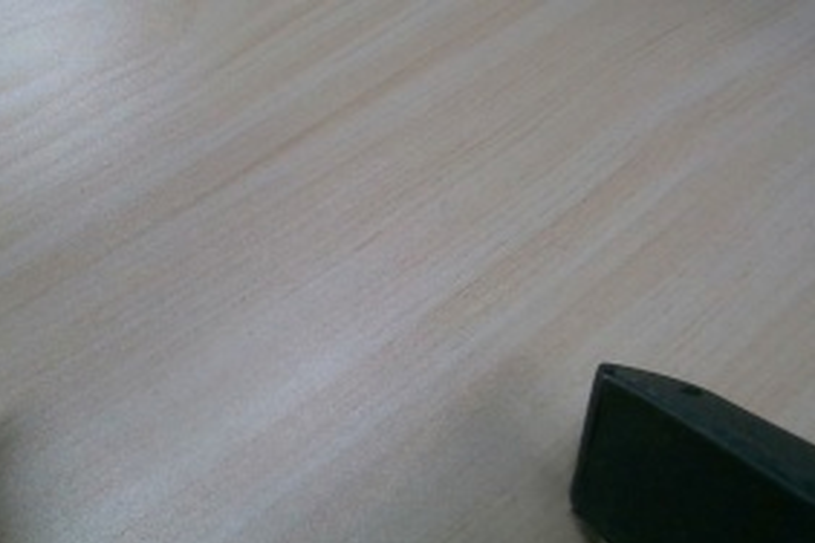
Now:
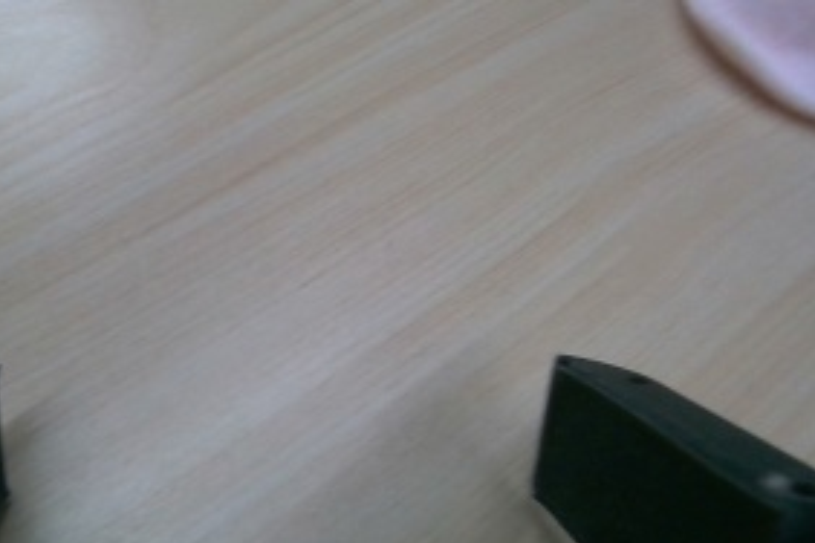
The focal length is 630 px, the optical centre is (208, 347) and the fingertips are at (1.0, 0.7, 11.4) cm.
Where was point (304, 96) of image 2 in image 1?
[344, 61]
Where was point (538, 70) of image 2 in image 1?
[588, 21]
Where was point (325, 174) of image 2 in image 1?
[367, 141]
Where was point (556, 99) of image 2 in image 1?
[608, 49]
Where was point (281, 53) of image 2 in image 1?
[319, 18]
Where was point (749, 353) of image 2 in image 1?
out of view
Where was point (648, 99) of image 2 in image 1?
[708, 43]
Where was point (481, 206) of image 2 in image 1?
[531, 165]
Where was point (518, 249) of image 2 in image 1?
[572, 208]
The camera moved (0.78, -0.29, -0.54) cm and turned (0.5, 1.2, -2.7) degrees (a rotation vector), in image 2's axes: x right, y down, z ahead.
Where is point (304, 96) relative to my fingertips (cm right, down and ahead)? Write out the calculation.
In image 1: (344, 61)
Lens distortion: small
Corrected for the turn = (344, 61) rotated by (-0.5, -1.2, 2.7) degrees = (343, 75)
Parallax in x = 343 − 304 = 39 px
Pixels from centre = 343 − 208 = 135 px
Depth = (focal length × move right − pixels from centre × move ahead) / parallax = (630 × 0.78 − 135 × (-0.54)) / 39 = (491.4 − (-72.9)) / 39 = 564.3 / 39 = 14.5 cm
Right of the camera = (x − centre x) × depth / focal length = (304 − 208) × 14.5 / 630 = 2.2 cm
Down from the camera = (y − centre y) × depth / focal length = (96 − 347) × 14.5 / 630 = -5.8 cm
Offset = (right, down, depth) − fingertips = (2.2, -5.8, 14.5) − (1.0, 0.7, 11.4) = (1.2, -6.5, 3.1) cm
Between the fingers? no
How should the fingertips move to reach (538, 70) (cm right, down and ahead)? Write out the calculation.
In image 1: (588, 21)
Lens distortion: small
Corrected for the turn = (588, 21) rotated by (-0.5, -1.2, 2.7) degrees = (583, 50)
Parallax in x = 583 − 538 = 45 px
Pixels from centre = 583 − 208 = 375 px
Depth = (focal length × move right − pixels from centre × move ahead) / parallax = (630 × 0.78 − 375 × (-0.54)) / 45 = (491.4 − (-202.5)) / 45 = 693.9 / 45 = 15.4 cm
Right of the camera = (x − centre x) × depth / focal length = (538 − 208) × 15.4 / 630 = 8.1 cm
Down from the camera = (y − centre y) × depth / focal length = (70 − 347) × 15.4 / 630 = -6.8 cm
Offset = (right, down, depth) − fingertips = (8.1, -6.8, 15.4) − (1.0, 0.7, 11.4) = (7.1, -7.5, 4.0) cm
Between the fingers? no
